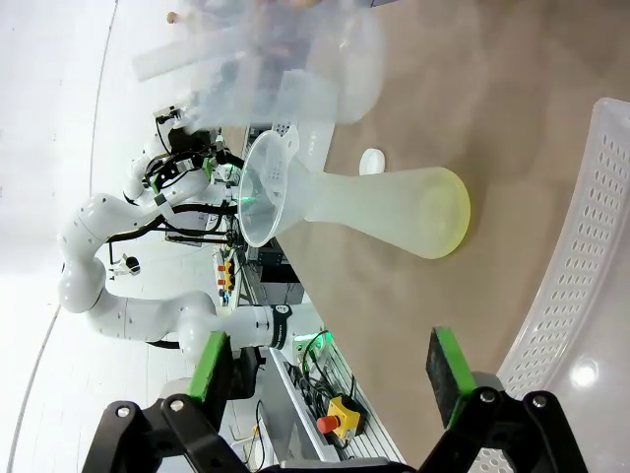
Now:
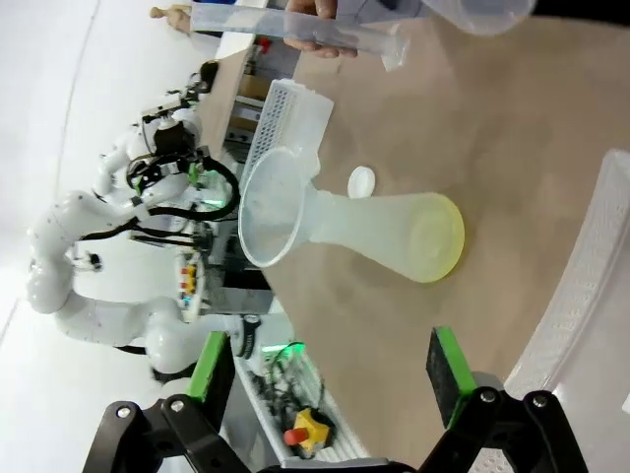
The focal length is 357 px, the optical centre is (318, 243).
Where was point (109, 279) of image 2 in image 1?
[148, 280]
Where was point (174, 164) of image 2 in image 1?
[189, 160]
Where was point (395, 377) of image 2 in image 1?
[412, 359]
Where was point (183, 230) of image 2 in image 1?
[217, 228]
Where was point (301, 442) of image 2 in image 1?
[334, 430]
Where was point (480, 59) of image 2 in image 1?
[473, 27]
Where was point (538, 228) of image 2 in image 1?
[543, 194]
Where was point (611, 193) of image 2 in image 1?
[607, 147]
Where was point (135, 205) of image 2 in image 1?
[159, 204]
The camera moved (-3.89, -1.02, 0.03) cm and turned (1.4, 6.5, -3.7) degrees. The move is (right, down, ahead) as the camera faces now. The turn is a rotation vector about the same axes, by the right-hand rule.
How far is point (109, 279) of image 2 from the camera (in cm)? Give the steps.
In image 1: (148, 280)
Lens distortion: too large to triangulate
Depth ≈ 302.0 cm
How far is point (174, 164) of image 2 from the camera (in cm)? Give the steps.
In image 1: (189, 160)
Lens distortion: too large to triangulate
Depth ≈ 56.2 cm
